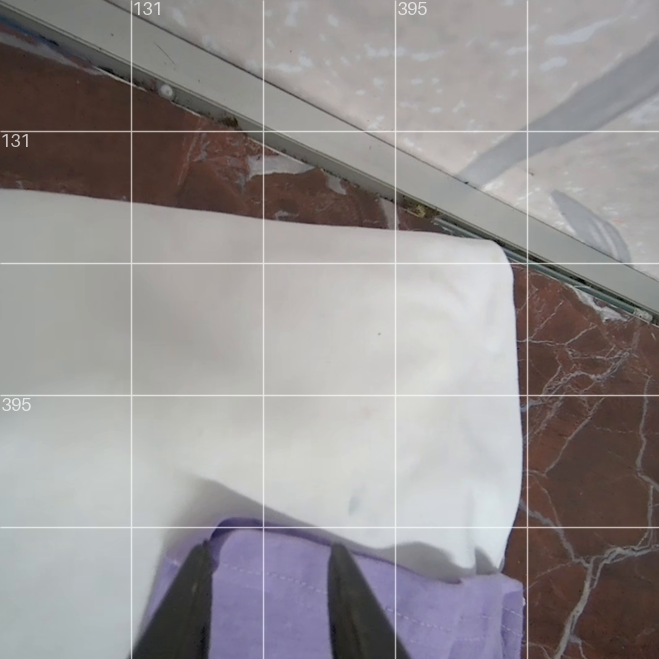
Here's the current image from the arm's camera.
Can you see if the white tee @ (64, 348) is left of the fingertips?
Yes.
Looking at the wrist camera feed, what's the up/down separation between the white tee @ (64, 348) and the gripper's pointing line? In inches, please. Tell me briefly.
Looks like 1.1 inches up.
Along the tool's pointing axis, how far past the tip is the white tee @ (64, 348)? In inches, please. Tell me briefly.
Around 2.0 inches to go.
